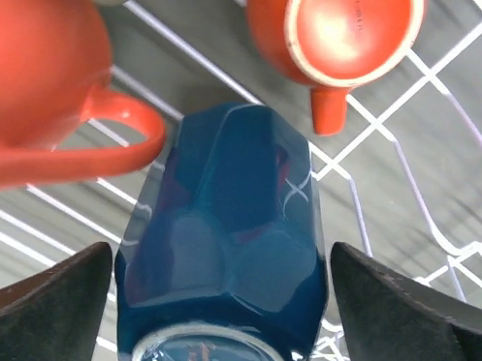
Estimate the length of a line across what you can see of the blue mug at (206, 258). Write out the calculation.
Actual span ≈ 6.8 cm
Edge pixels: (115, 261), (322, 255)
Apparent span = √((322 − 115)² + (261 − 255)²) = 207 px
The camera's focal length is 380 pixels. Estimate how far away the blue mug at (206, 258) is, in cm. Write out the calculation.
Distance = focal length × actual span / apparent span = 380 × 6.8 / 207 = 12.5 cm
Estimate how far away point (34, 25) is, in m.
0.116
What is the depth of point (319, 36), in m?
0.111
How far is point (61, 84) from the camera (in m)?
0.129
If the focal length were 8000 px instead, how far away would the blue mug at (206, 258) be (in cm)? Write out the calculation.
Distance = focal length × actual span / apparent span = 8000 × 6.8 / 207 = 262.8 cm
